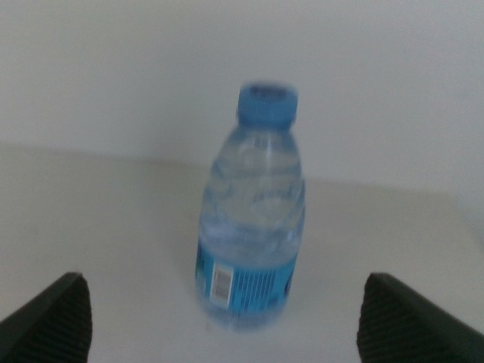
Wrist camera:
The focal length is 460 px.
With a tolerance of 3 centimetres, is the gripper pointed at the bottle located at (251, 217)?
No.
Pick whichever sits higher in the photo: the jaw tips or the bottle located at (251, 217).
In the photo, the bottle located at (251, 217) appears higher than the jaw tips.
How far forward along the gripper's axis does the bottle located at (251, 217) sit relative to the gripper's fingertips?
Estimated 132 millimetres.
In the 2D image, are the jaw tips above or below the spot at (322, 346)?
The jaw tips appear above the spot at (322, 346) in the 2D image.
